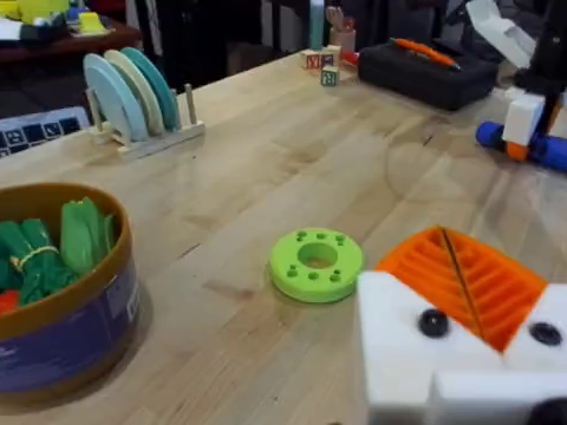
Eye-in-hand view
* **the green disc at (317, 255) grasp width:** 8.4 cm.
